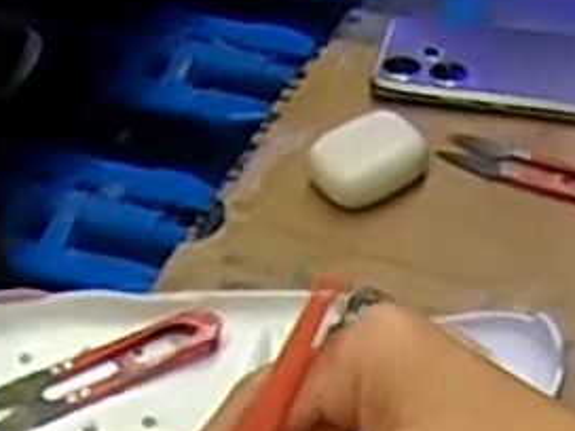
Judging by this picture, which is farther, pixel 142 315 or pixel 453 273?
pixel 453 273

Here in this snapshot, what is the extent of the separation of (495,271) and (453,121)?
0.10m

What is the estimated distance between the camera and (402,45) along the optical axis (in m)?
0.73

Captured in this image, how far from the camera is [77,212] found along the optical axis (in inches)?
28.22

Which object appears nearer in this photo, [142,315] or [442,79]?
[142,315]

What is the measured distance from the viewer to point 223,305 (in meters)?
0.54

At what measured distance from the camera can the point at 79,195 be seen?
727 millimetres

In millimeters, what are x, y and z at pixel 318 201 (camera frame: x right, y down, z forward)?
(15, -7, 663)

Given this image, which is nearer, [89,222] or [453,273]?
[453,273]

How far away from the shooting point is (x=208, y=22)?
0.86 meters

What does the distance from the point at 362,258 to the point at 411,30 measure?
16.6cm

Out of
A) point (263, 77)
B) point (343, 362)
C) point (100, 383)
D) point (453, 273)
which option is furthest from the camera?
point (263, 77)

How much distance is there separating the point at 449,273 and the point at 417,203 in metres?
0.05

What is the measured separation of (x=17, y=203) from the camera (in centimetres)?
75.8

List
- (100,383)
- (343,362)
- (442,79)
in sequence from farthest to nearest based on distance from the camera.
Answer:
(442,79), (100,383), (343,362)

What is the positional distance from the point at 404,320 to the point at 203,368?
0.17 metres

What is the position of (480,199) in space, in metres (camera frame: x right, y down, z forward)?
(0.096, -0.008, 0.659)

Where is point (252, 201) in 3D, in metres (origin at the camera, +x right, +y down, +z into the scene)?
(-0.017, -0.007, 0.670)

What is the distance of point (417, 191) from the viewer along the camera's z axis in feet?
2.19

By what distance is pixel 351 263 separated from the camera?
64.1 centimetres

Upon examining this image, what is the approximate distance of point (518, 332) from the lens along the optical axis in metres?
0.54

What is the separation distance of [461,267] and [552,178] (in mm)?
73
